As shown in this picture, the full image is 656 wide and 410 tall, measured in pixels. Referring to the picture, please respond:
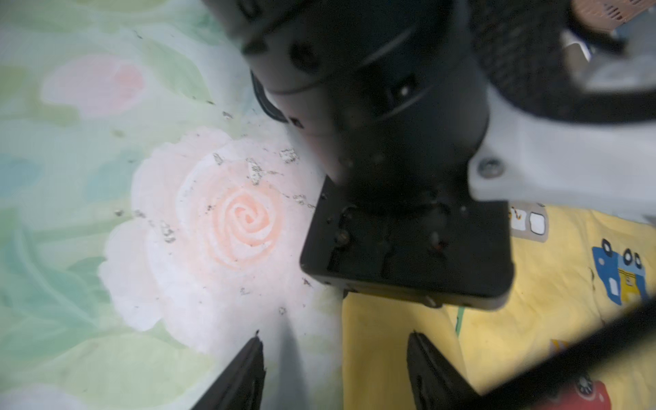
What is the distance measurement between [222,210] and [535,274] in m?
0.260

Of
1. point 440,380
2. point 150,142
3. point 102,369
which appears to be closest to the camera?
point 440,380

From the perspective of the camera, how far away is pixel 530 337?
18.7 centimetres

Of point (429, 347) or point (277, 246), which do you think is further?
point (277, 246)

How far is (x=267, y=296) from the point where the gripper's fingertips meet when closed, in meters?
0.052

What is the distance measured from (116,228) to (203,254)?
1.65 inches

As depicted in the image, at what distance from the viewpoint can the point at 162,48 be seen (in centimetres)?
13.9

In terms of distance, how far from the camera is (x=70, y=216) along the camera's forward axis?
110mm

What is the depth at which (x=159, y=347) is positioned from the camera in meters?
0.111

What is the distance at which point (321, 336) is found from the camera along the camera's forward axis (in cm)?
13.7

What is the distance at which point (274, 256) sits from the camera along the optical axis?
137mm

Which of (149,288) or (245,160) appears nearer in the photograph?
(149,288)

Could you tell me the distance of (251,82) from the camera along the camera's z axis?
0.506 feet

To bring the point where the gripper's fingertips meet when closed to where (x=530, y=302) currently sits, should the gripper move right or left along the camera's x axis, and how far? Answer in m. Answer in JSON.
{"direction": "right", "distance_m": 0.169}

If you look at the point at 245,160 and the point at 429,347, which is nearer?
the point at 429,347

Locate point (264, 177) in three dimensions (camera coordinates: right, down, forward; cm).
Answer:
(-4.2, -2.0, 14.5)

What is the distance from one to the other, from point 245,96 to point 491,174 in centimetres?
14.6

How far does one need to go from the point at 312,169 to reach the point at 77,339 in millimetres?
139

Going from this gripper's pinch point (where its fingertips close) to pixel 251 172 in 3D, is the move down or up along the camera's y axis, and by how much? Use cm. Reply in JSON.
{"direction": "up", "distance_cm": 7.3}

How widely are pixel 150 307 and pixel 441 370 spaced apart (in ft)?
0.426

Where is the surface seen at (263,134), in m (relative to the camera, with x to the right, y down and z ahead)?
(-0.043, -0.047, 0.150)

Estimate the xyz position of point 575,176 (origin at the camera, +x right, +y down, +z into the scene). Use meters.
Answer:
(0.066, -0.009, 0.061)

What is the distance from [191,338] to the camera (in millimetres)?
116

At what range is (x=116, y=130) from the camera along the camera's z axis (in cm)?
12.3

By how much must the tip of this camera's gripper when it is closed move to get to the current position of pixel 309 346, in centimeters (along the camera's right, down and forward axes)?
(-1.3, 2.2, 3.8)

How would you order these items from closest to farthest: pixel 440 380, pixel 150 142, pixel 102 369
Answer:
pixel 440 380 < pixel 102 369 < pixel 150 142

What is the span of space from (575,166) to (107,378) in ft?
0.618
